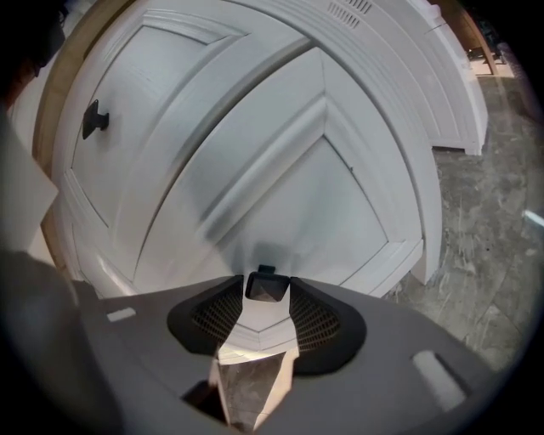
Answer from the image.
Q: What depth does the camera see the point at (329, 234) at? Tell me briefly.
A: Roughly 11 cm.
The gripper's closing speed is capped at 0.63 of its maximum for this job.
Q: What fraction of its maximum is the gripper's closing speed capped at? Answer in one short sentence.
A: The closing speed is capped at 0.63 of its maximum.
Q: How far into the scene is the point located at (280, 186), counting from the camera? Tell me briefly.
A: Somewhere near 10 cm.
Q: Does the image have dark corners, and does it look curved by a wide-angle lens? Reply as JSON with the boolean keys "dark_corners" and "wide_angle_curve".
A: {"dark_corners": true, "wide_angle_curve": true}
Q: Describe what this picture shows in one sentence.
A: A wide-angle view looks past a gripper at panelled cabinet doors with dark knobs, with a grey floor off to the right.
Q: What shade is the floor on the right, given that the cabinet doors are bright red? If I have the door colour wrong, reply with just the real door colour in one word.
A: White
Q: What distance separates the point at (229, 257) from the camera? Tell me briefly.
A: Approximately 11 cm.
